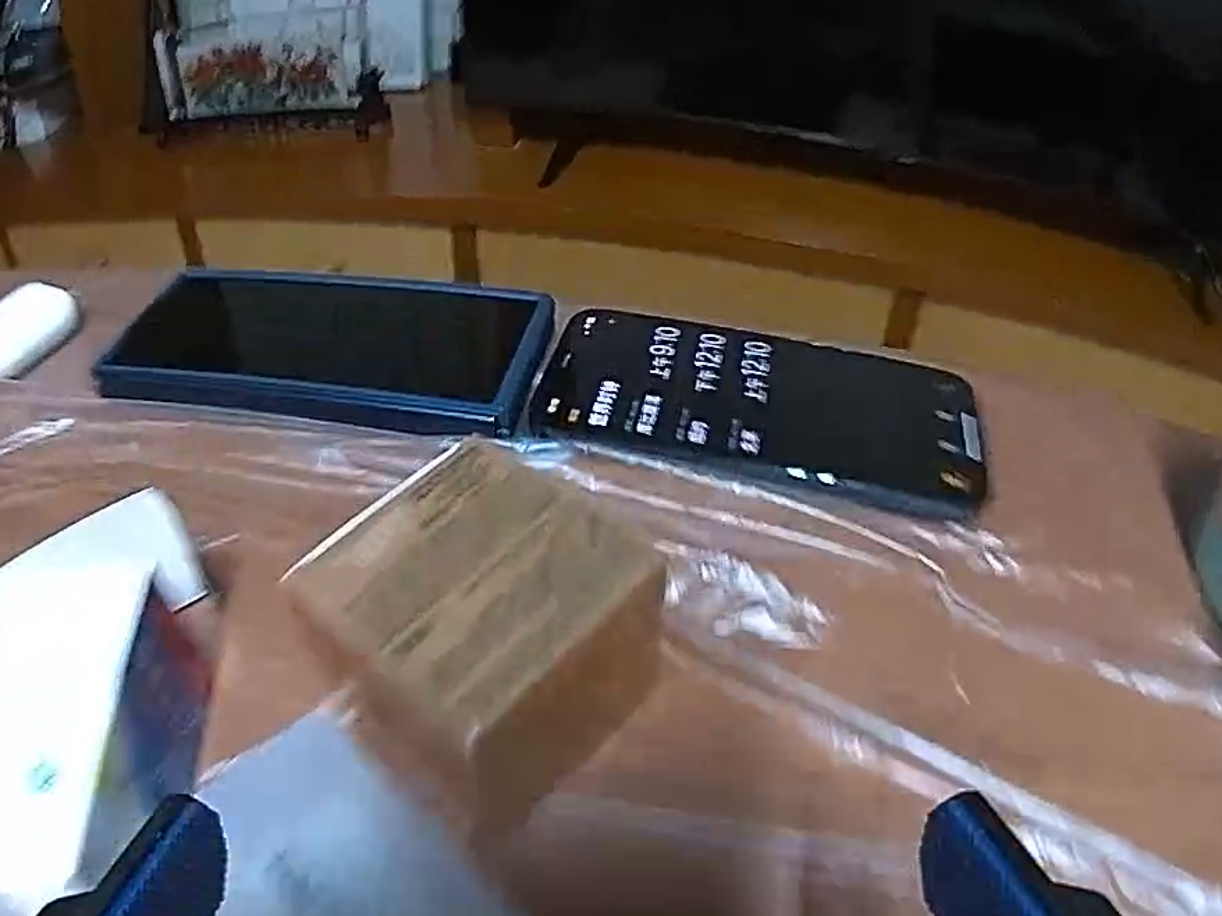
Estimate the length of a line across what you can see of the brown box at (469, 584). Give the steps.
Actual size ~ 7.1 cm
Opposite edges: (386, 497), (611, 731)
Apparent size = sqrt((611 - 386)**2 + (731 - 497)**2) = 325 px
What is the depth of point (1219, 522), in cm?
21.5
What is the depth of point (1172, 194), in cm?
89.4
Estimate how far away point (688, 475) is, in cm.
24.7
